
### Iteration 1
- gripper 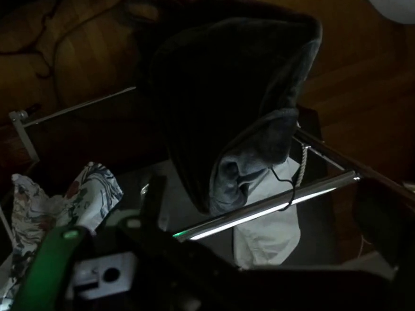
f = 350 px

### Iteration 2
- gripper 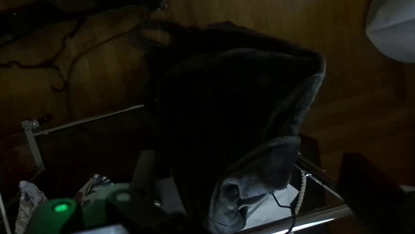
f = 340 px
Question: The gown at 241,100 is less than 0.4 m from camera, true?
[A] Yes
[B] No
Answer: [B]

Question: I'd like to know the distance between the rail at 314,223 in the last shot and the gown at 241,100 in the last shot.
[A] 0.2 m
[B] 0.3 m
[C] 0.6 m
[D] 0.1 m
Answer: [B]

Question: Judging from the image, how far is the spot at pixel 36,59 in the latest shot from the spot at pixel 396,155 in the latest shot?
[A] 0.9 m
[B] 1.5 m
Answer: [B]

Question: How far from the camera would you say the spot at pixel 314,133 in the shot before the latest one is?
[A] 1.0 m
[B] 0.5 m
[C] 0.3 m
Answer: [A]

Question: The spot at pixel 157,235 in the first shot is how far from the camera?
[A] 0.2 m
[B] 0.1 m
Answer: [B]

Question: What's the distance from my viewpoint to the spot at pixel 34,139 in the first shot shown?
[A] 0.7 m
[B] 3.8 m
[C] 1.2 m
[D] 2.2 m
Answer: [C]

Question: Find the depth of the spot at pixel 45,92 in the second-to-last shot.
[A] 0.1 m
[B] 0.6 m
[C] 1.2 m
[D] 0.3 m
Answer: [C]

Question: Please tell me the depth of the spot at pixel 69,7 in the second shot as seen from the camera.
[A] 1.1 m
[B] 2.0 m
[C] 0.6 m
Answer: [A]

